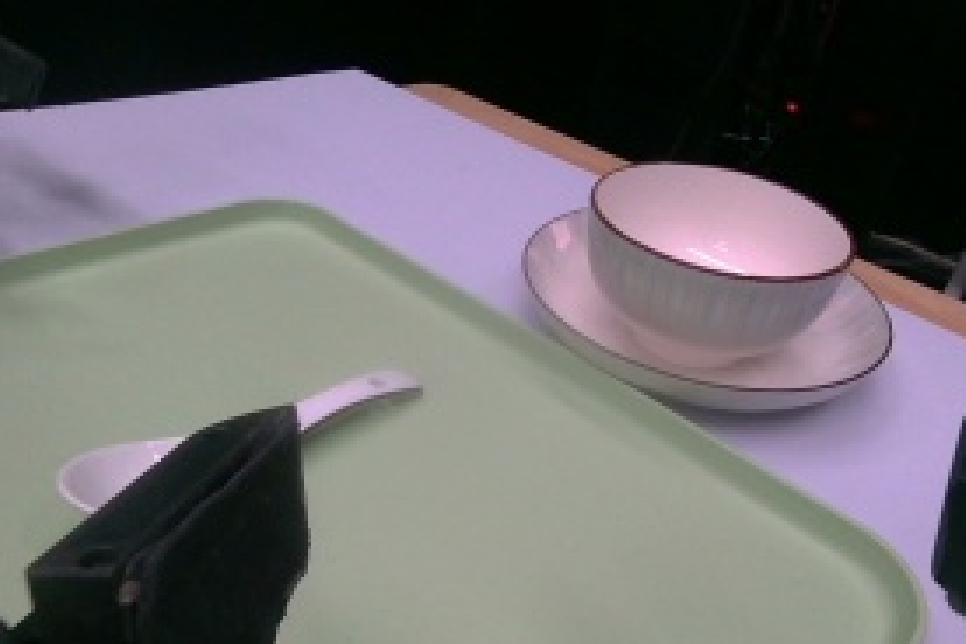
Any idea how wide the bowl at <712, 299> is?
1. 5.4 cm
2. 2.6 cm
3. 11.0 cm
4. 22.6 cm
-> 3
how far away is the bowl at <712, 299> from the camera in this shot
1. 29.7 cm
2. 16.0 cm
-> 1
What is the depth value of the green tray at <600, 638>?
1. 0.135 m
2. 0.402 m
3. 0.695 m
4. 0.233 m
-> 4
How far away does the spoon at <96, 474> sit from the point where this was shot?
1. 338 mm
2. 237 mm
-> 2
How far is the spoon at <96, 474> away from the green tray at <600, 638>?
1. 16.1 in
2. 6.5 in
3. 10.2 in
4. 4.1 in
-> 2
